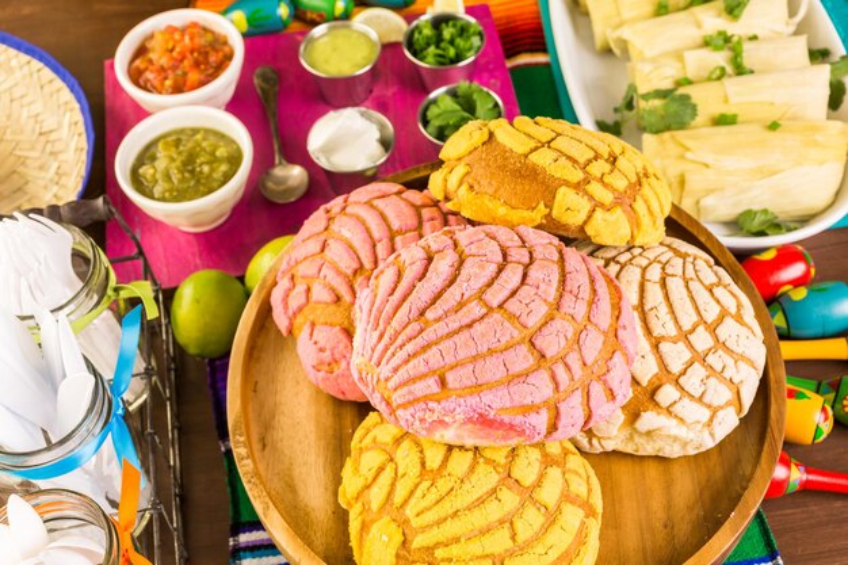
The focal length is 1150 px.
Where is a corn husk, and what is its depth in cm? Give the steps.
Location: (713, 58)
Edge pixels: (630, 75), (806, 49)
Size in the image = √((806 - 630)² + (75 - 49)²) = 178 px
Real size ≈ 11.8 cm
Depth = focal length · real size / size in the image = 1150 · 11.8 / 178 = 76.2 cm
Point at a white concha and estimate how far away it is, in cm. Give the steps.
Location: (682, 351)
Edge pixels: (679, 454), (682, 243)
Size in the image = √((682 - 679)² + (454 - 243)²) = 211 px
Real size ≈ 9.7 cm
Depth = focal length · real size / size in the image = 1150 · 9.7 / 211 = 52.9 cm
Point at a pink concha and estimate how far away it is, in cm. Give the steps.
Location: (493, 339)
Edge pixels: (358, 331), (634, 347)
Size in the image = √((634 - 358)² + (347 - 331)²) = 276 px
Real size ≈ 11.6 cm
Depth = focal length · real size / size in the image = 1150 · 11.6 / 276 = 48.3 cm
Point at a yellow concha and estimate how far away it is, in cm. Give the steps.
Location: (552, 182)
Edge pixels: (440, 157), (668, 203)
Size in the image = √((668 - 440)² + (203 - 157)²) = 233 px
Real size ≈ 10.8 cm
Depth = focal length · real size / size in the image = 1150 · 10.8 / 233 = 53.3 cm
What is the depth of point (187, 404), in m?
0.641
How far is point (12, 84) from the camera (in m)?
0.758
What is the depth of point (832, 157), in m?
0.710
